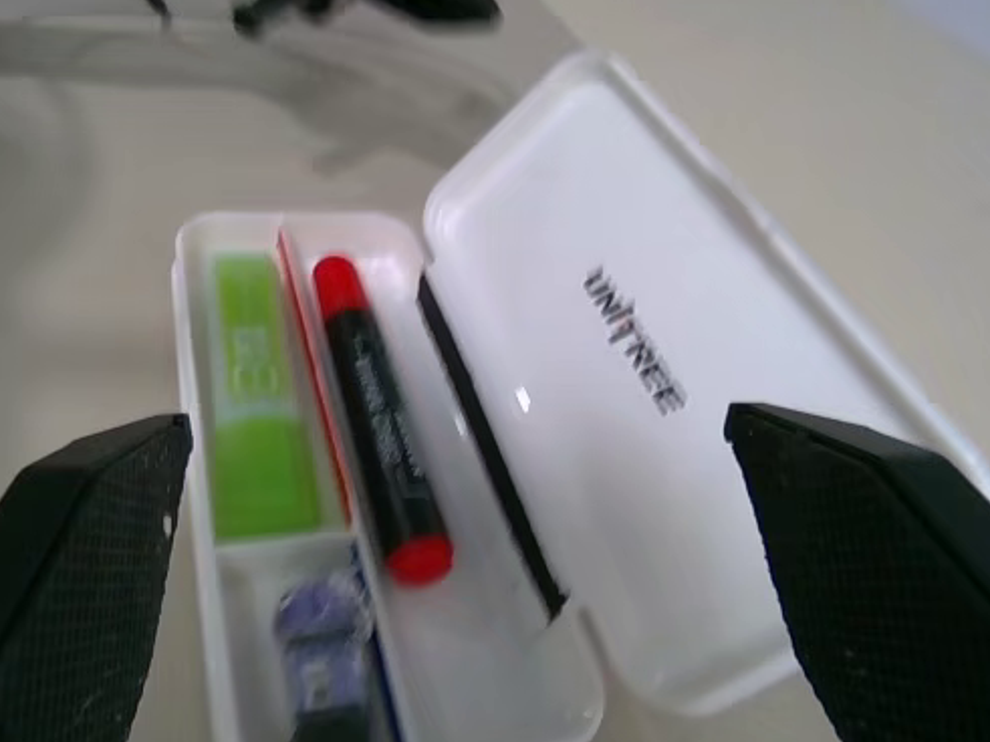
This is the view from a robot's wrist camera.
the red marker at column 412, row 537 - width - 0.015m
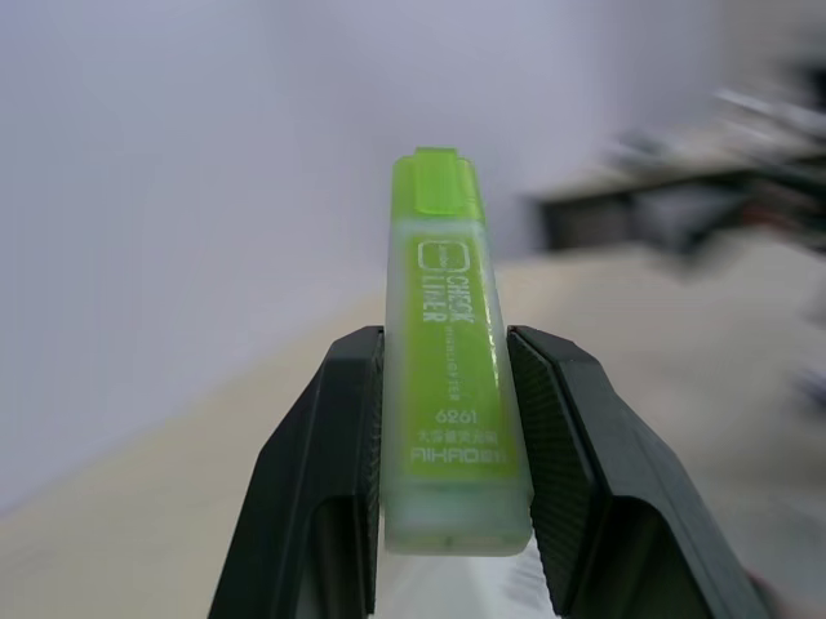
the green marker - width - 0.021m
